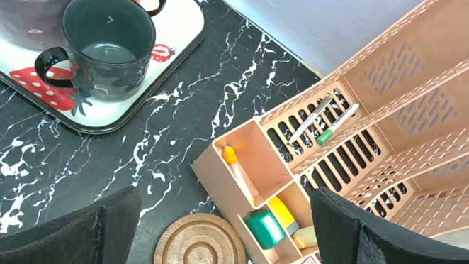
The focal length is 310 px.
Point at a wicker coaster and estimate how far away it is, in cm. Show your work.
Location: (198, 255)
Edge pixels: (154, 262), (245, 262)
Size in pixels = 245 - 154 = 91 px
Physical size: about 10.7 cm
Depth = focal length * physical size / size in pixels = 310 * 10.7 / 91 = 36.5 cm
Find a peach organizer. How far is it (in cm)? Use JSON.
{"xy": [430, 159], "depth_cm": 38.7}
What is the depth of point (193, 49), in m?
0.434
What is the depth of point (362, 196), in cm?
41.8
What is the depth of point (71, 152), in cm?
34.4
